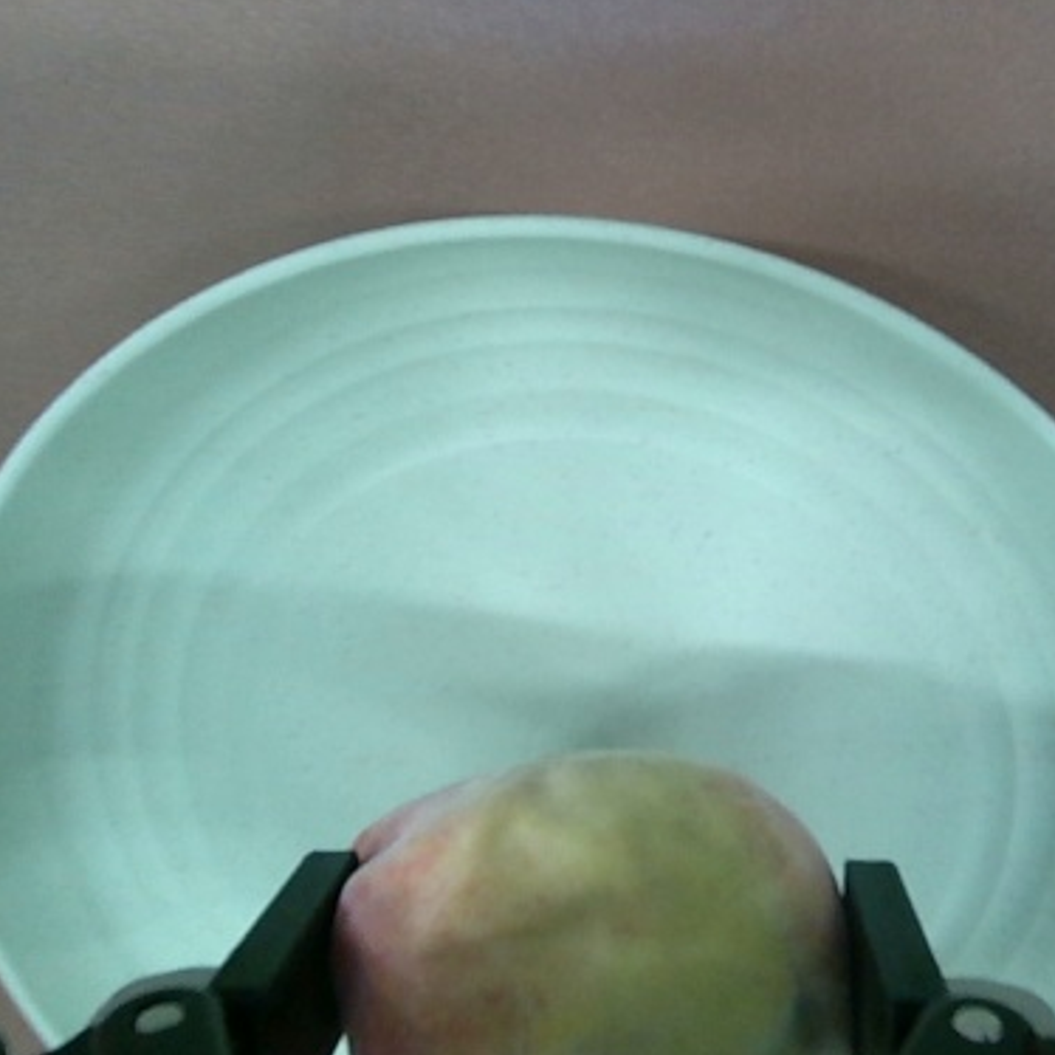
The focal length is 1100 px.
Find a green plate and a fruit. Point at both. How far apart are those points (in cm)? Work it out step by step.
Green plate: pixel (444, 500), depth ≈ 19.0 cm
Fruit: pixel (590, 946), depth ≈ 12.2 cm
Gap in the image plane ≈ 5.9 cm
Depth gap = 19.0 − 12.2 = 6.8 cm
Straight-line distance = √(gap in the image plane² + depth gap²) = √(5.9² + 6.8²) = 9.0 cm
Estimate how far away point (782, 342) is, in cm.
16.8
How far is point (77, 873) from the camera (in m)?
0.21
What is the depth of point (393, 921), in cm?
12.8
